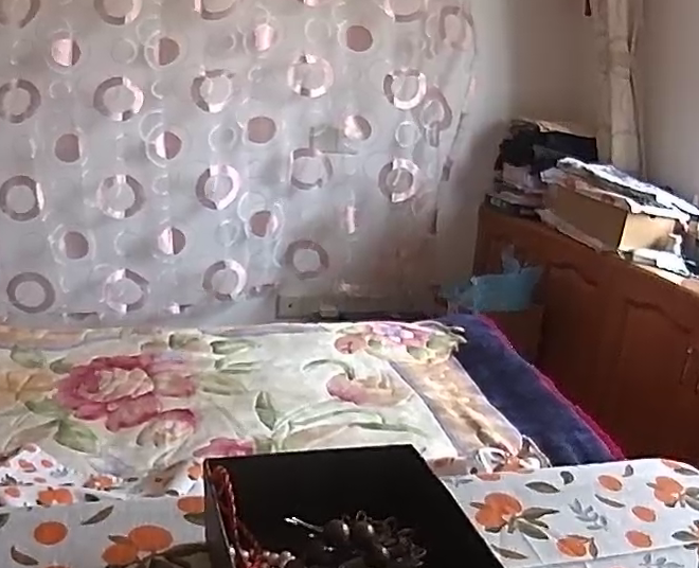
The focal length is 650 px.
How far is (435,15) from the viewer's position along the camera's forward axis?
7.144ft

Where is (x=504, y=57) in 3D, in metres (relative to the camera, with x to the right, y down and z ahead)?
(0.588, -0.869, 2.310)

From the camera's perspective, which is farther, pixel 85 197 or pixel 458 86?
pixel 458 86

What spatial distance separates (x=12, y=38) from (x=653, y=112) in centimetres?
208.9

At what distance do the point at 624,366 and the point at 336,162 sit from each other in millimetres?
1126

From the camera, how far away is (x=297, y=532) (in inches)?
14.27

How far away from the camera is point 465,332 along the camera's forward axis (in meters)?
1.556

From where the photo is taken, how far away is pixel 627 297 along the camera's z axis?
5.669 feet

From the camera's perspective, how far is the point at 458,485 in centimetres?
44.3

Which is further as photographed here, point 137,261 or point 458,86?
point 458,86

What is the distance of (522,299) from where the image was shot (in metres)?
2.055

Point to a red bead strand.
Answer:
(230, 504)

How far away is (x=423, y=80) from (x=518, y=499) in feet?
6.525

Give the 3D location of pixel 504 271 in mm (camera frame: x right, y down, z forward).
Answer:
(535, -59, 2230)

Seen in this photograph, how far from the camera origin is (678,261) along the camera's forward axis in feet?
5.723

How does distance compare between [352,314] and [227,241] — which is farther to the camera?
[352,314]

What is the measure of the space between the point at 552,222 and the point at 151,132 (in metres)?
1.302

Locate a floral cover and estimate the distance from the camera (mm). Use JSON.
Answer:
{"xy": [146, 387], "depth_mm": 1156}

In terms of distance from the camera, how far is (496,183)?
2.412m
